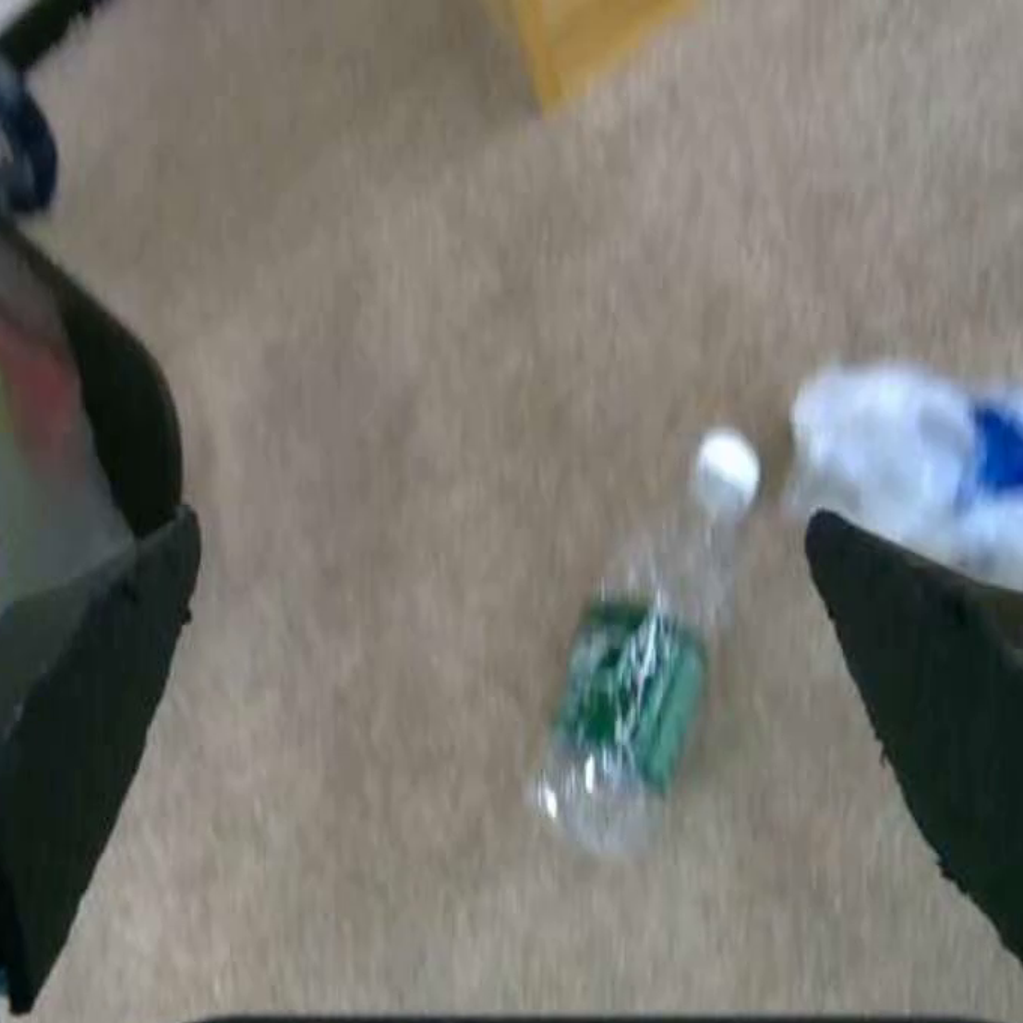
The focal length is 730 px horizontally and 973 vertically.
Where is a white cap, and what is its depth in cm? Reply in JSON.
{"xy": [729, 467], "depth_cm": 38.8}
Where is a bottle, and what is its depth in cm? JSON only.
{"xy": [634, 696], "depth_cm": 32.4}
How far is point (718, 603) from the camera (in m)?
0.377
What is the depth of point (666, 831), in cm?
35.2
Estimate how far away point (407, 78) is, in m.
0.654
